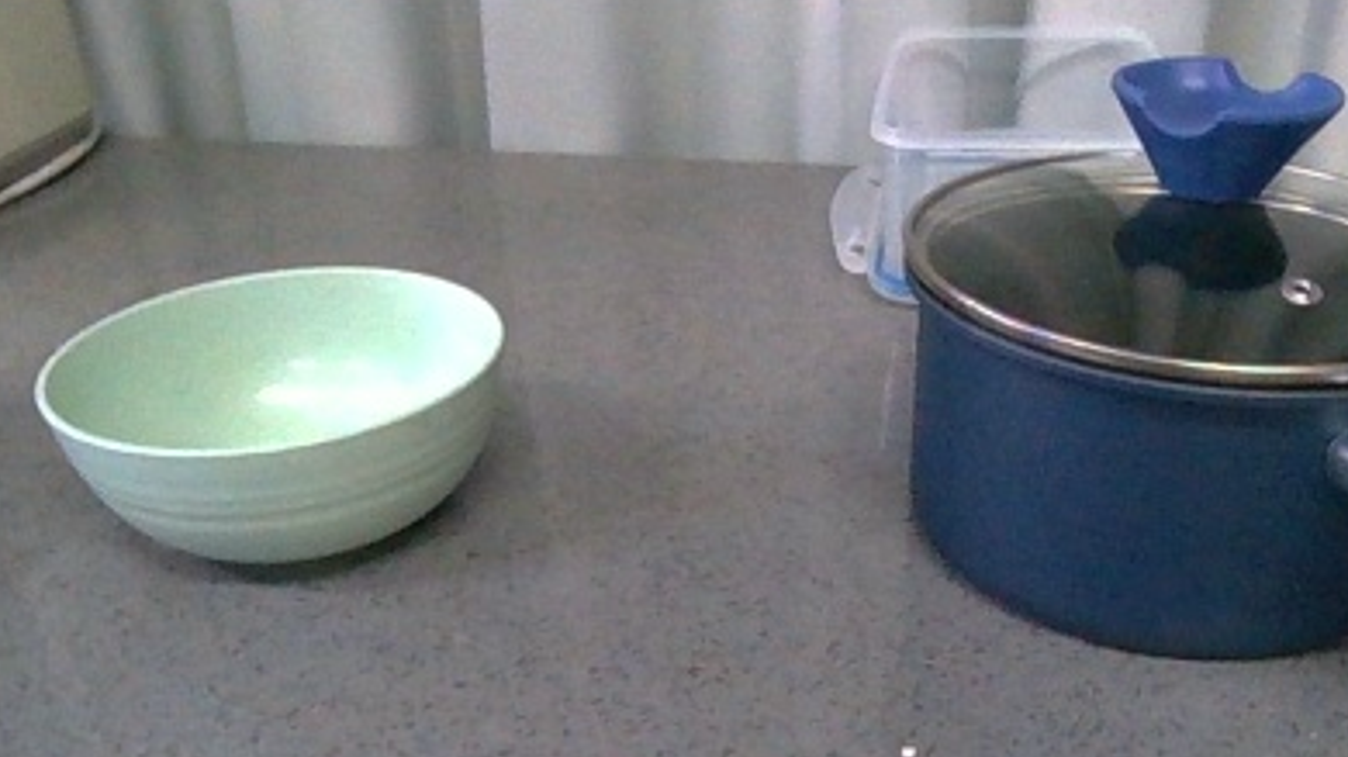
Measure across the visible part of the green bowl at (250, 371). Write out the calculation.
Actual size ≈ 11.9 cm
Edges: (58, 444), (494, 389)
Size in the image = sqrt((494 - 58)^2 + (444 - 389)^2) = 439 px
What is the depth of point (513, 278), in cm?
62.6
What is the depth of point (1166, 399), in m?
0.33
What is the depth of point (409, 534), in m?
0.43
